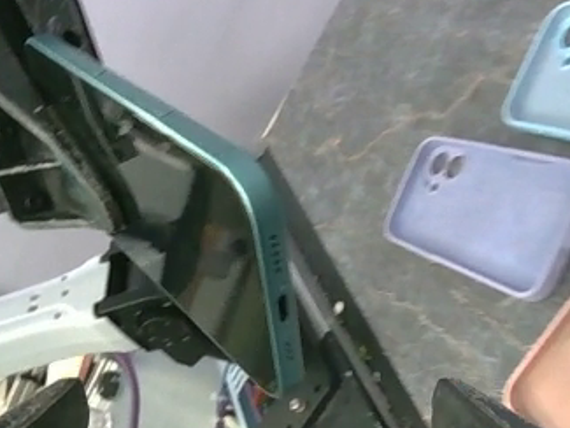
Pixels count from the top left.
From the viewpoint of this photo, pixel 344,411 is 0.454 m away.
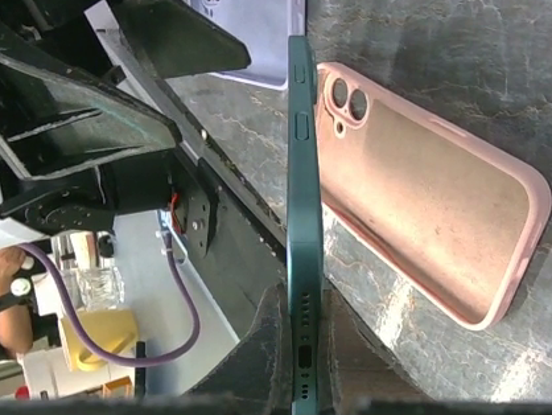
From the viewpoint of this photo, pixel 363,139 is 0.267 m away.
